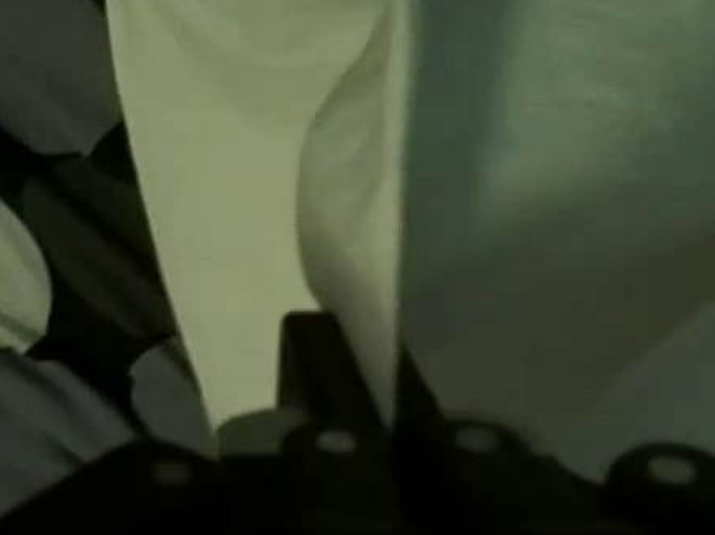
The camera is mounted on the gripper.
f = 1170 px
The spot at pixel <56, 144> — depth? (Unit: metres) 0.494
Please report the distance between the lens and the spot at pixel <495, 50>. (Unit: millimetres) 208
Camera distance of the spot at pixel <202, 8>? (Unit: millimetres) 236
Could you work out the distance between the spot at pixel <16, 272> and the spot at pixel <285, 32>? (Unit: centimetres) 32.7
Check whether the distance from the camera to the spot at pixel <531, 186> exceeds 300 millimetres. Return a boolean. False
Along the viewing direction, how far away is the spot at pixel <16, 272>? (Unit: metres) 0.517
